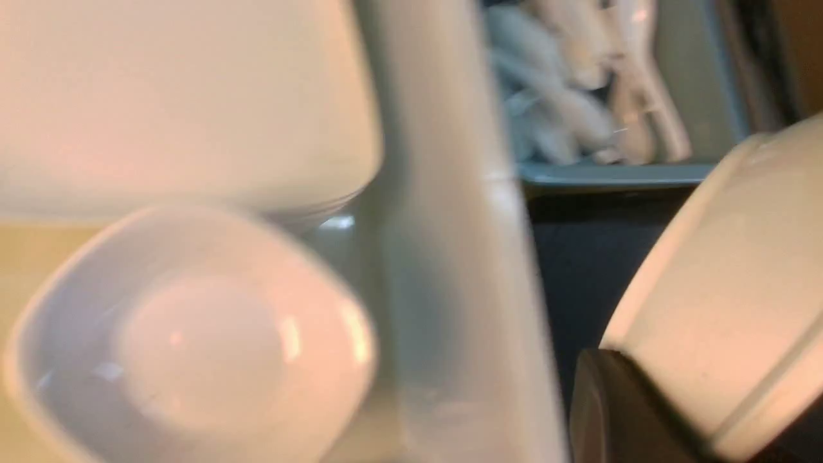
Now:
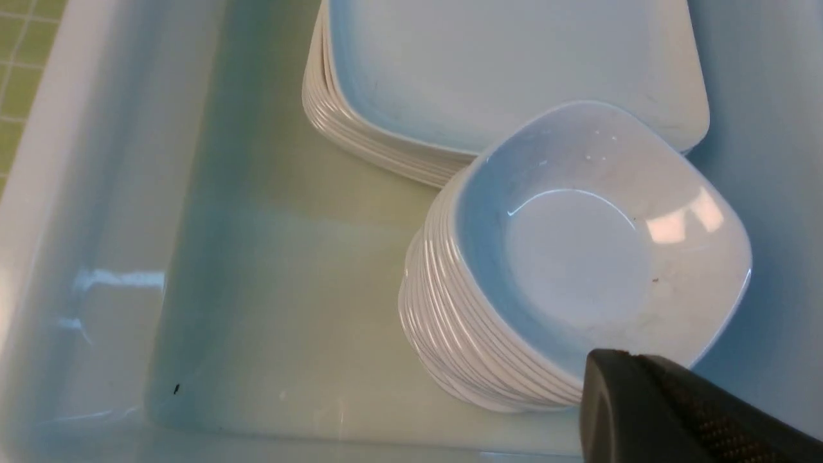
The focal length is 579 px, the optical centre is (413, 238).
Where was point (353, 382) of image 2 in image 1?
out of view
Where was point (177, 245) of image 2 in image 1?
out of view
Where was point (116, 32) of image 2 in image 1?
out of view
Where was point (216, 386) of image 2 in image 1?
out of view
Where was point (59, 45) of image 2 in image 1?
out of view
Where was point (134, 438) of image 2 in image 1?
out of view
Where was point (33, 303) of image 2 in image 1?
out of view
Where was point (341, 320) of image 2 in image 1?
out of view
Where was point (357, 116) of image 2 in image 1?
out of view
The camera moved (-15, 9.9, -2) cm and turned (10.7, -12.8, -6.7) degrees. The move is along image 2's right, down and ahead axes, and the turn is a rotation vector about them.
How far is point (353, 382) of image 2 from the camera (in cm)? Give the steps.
Same point in image 1: out of view, so can't triangulate
Estimated depth ≈ 36.8 cm
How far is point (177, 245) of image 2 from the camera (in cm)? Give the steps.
Same point in image 1: out of view, so can't triangulate
Estimated depth ≈ 37.6 cm
